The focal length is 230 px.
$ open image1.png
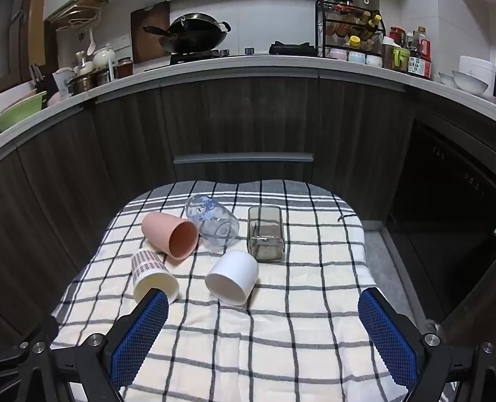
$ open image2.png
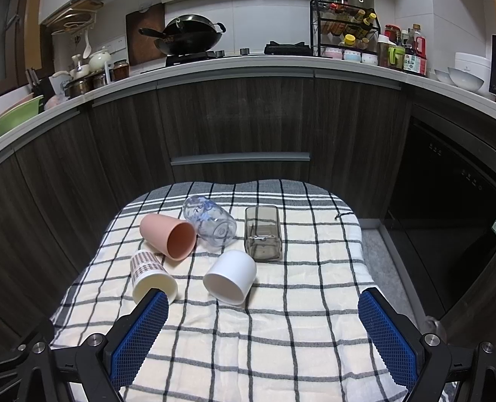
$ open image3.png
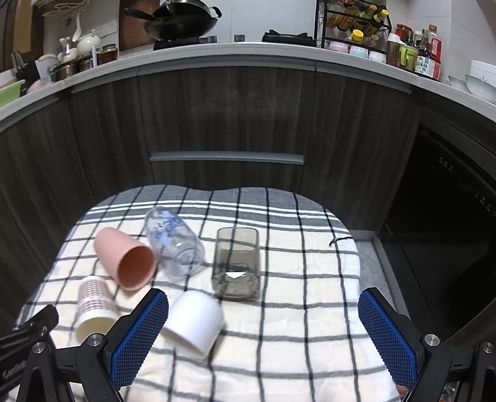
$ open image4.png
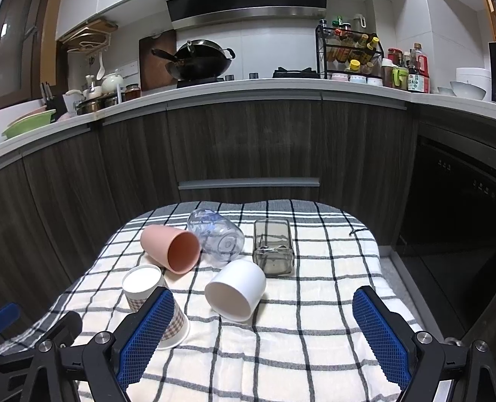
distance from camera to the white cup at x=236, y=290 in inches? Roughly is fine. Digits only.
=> 10
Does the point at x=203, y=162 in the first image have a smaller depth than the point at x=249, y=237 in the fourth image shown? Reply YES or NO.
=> NO
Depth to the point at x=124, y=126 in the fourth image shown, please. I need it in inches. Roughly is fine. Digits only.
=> 34
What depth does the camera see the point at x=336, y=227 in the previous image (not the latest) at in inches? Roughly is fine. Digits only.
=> 17
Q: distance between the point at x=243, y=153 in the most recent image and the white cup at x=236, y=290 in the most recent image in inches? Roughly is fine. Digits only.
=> 27
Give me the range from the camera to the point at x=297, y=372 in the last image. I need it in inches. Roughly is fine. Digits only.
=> 8
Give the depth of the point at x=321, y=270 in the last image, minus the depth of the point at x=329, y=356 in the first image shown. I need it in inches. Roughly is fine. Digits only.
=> 4
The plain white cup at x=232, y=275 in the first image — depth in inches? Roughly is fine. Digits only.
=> 12
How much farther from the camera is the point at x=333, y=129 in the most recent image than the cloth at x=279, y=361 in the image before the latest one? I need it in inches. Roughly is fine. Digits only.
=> 23
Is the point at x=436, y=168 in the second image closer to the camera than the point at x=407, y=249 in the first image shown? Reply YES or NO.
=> YES
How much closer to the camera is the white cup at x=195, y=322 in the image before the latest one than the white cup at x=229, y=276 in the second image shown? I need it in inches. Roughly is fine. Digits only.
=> 3
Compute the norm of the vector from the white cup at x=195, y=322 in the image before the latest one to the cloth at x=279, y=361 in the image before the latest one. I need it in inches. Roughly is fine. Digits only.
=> 4
